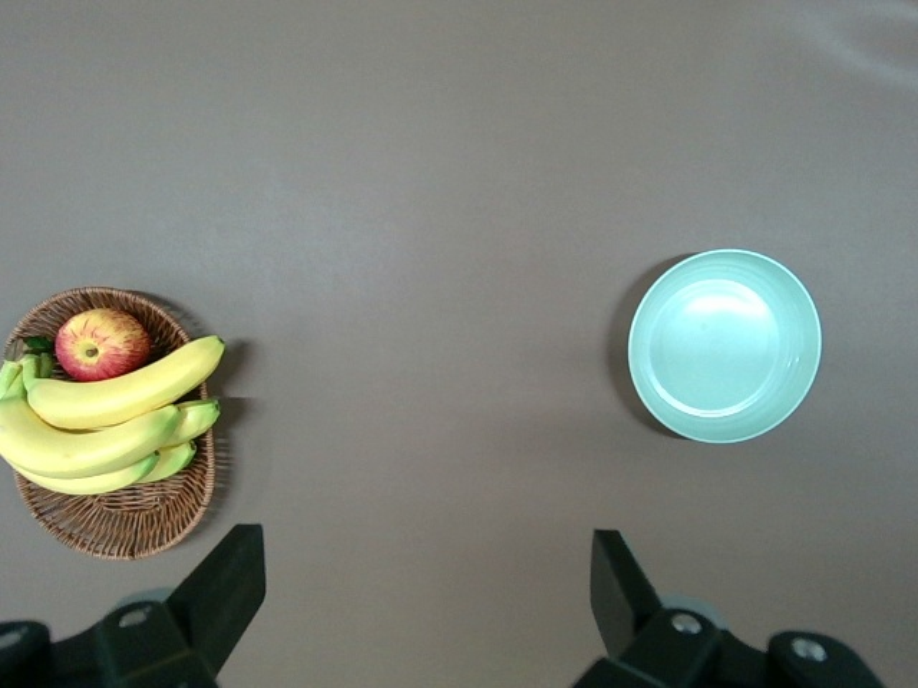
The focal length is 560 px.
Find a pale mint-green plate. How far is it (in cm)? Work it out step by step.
Position in the image: (725, 343)
Edge pixels: (628, 346), (821, 346)
Size in pixels = 821 − 628 = 193 px
True size ≈ 19.6 cm
Depth = focal length × true size / size in pixels = 560 × 19.6 / 193 = 56.9 cm
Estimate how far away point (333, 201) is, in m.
0.566
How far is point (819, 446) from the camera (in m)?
0.597
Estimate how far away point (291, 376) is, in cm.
58.3
